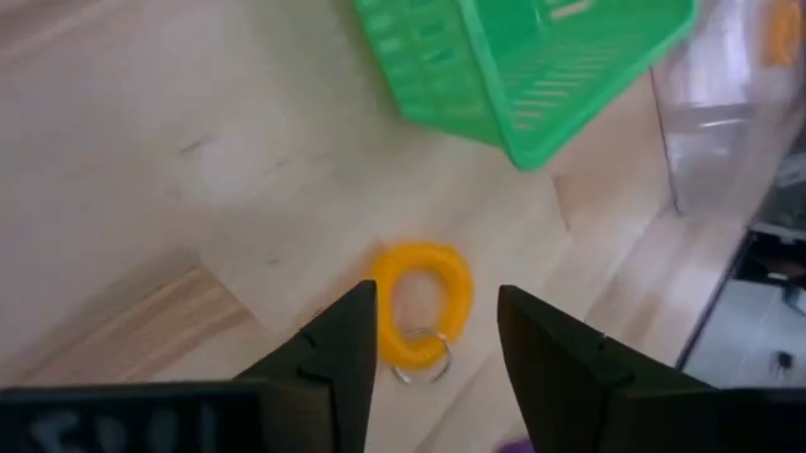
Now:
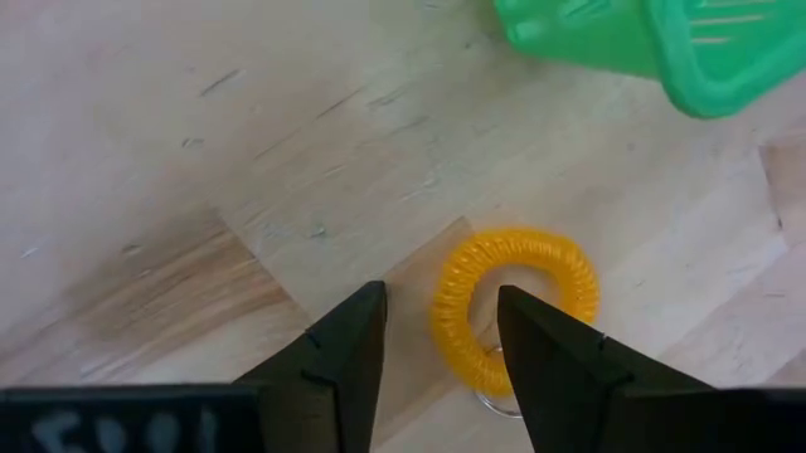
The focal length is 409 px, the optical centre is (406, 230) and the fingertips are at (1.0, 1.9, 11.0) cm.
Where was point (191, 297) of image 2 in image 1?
[173, 321]
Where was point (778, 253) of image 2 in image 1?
[569, 245]
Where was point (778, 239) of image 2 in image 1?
[568, 237]
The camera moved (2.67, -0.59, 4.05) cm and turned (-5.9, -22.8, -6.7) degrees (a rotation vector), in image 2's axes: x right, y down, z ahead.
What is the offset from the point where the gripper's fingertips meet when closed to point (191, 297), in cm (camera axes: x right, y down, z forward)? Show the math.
Same point in image 1: (173, 321)
Lens distortion: small
Without the rotation = (173, 321) rotated by (5.9, 22.8, 6.7) degrees = (353, 254)
Shift in x = 353 − 191 = 162 px
Pixels from centre = 353 − 406 = -53 px
Depth = (focal length × move right − pixels from centre × move ahead) ÷ shift = (409 × 2.67 − (-53) × 4.05) ÷ 162 = (1092.03 − (-214.65)) ÷ 162 = 1306.68 ÷ 162 = 8.1 cm
Right of the camera = (x − centre x) × depth ÷ focal length = (191 − 406) × 8.1 ÷ 409 = -4.3 cm
Down from the camera = (y − centre y) × depth ÷ focal length = (297 − 230) × 8.1 ÷ 409 = 1.3 cm
Offset = (right, down, depth) − fingertips = (-4.3, 1.3, 8.1) − (1.0, 1.9, 11.0) = (-5.3, -0.6, -2.9) cm
Between the fingers? no
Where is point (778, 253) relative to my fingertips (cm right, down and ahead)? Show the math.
Same point in image 1: (569, 245)
Lens distortion: too large to triangulate
Depth by eye ≈ 10.9 cm
Right of the camera ≈ 10.1 cm
Down from the camera ≈ 0.6 cm
Offset = (right, down, depth) − fingertips = (10.1, 0.6, 10.9) − (1.0, 1.9, 11.0) = (9.1, -1.3, -0.1) cm
Between the fingers? no
